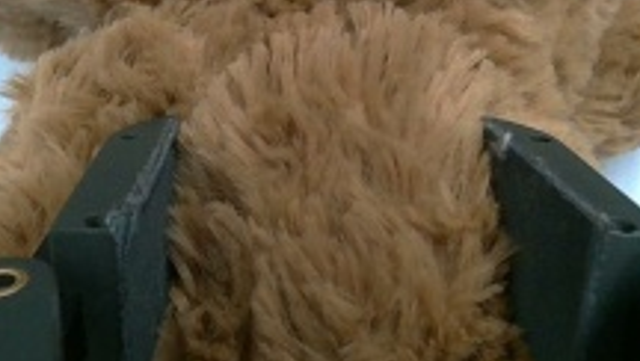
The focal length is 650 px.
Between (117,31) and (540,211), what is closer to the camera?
(540,211)

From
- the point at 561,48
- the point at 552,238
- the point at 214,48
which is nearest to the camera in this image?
the point at 552,238

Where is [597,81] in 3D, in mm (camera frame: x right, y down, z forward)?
(75, -27, 180)

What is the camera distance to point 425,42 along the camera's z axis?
4.40 inches

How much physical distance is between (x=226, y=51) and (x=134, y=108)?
0.02 meters

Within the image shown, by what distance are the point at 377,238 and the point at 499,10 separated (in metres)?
0.07

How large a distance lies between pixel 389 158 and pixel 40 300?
53mm

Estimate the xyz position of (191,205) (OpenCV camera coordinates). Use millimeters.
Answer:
(-19, 4, 94)

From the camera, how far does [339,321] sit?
8.8 cm

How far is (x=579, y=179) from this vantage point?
8.4 centimetres

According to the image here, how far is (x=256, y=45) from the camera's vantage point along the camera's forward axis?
4.39 inches

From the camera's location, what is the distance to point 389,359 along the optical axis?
8.9 centimetres

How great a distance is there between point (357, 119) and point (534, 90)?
50mm

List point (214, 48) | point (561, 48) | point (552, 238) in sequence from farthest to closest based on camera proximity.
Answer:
point (561, 48) > point (214, 48) > point (552, 238)

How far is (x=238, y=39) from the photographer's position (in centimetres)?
12.1

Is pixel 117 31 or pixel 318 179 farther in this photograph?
pixel 117 31

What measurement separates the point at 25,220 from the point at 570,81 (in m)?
0.13

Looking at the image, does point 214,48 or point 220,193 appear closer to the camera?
point 220,193

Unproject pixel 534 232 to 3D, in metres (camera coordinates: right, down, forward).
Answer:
(0.028, 0.007, 0.088)

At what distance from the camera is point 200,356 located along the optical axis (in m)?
0.09

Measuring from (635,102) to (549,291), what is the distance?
0.392ft

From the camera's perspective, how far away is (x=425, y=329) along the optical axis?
9.0cm

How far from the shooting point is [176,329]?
9.1 centimetres
